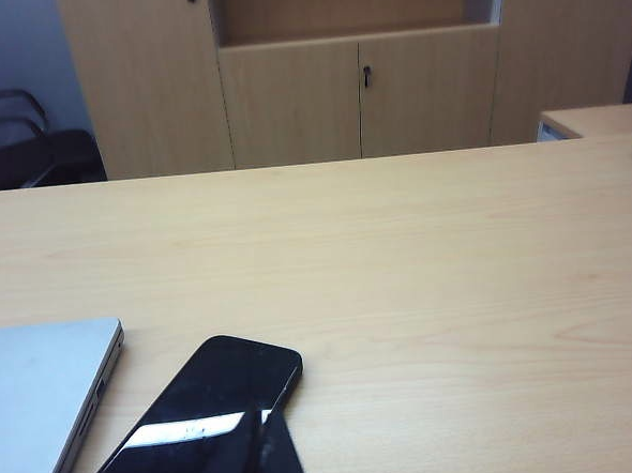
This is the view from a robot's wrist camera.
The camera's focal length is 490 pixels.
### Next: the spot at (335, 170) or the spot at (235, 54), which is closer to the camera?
spot at (335, 170)

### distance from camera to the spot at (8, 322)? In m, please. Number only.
0.43

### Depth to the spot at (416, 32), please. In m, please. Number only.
1.79

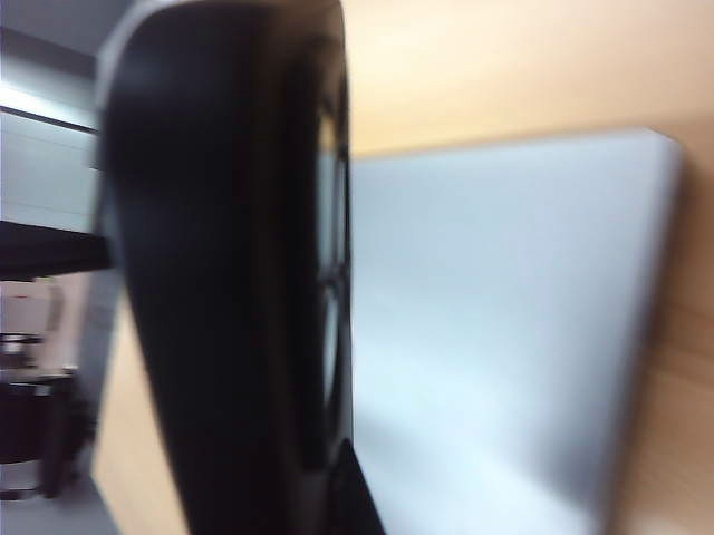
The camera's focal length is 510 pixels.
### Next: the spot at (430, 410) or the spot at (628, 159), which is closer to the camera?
spot at (628, 159)

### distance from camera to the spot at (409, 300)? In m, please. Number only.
0.24

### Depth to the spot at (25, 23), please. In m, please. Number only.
3.59

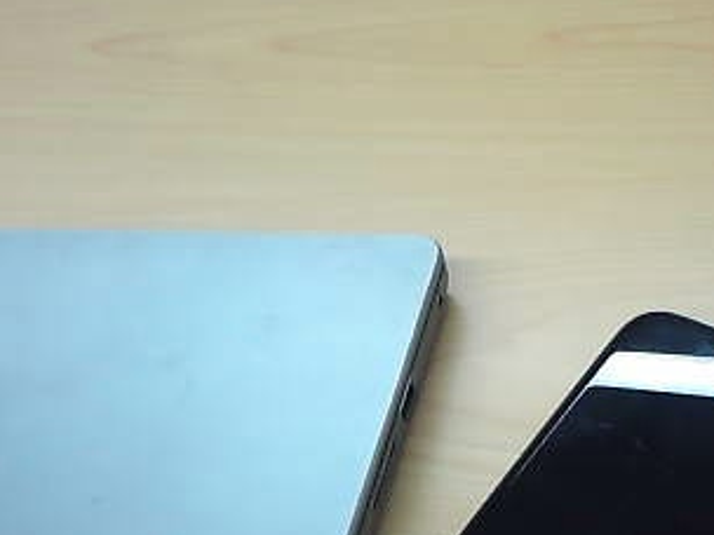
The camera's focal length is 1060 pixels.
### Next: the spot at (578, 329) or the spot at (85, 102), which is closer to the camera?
spot at (578, 329)

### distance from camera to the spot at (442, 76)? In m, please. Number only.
0.48

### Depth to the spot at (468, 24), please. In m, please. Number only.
0.51

